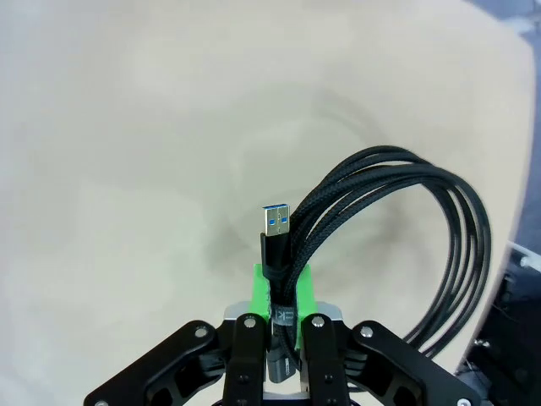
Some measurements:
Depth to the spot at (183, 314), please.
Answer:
I'd estimate 9 inches.
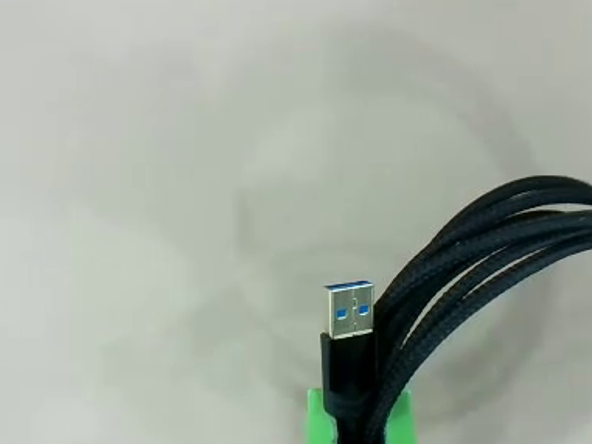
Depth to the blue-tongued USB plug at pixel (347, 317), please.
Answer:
I'd estimate 5 inches.
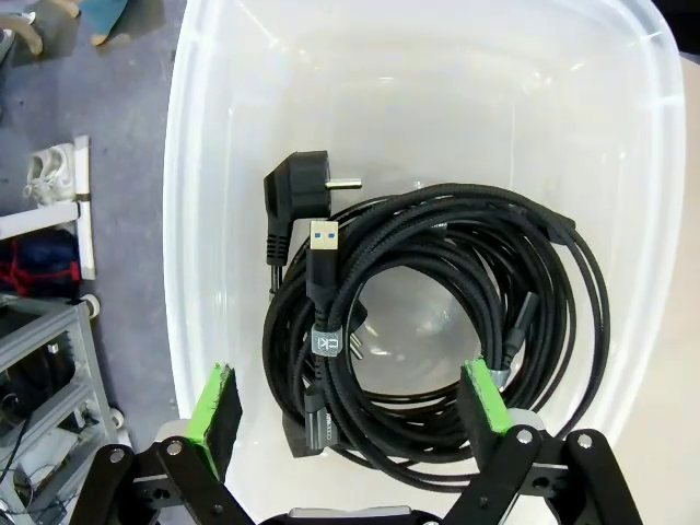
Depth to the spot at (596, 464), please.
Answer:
I'd estimate 3 inches.
